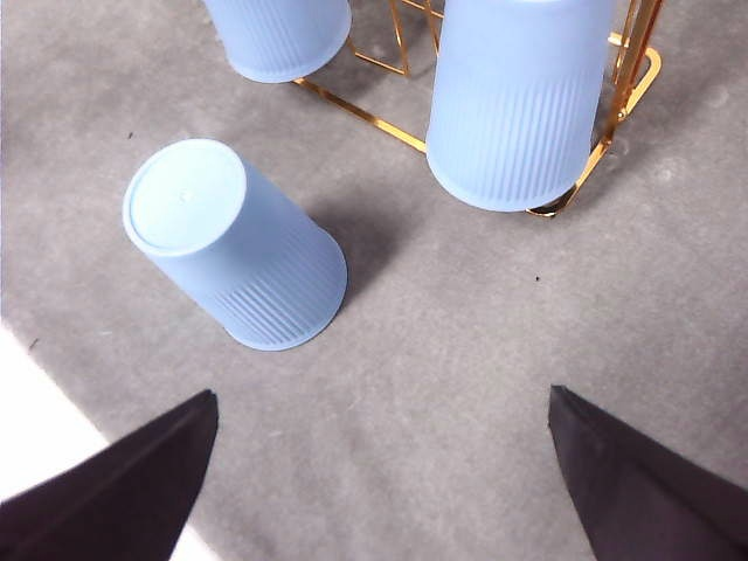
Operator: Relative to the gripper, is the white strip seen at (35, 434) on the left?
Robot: Yes
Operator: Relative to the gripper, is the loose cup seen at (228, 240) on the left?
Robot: Yes
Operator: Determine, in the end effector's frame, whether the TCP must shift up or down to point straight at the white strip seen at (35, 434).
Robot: Down
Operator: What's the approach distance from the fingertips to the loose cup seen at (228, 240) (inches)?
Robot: 4.1 inches
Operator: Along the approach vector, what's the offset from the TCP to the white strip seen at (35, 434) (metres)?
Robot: 0.156 metres
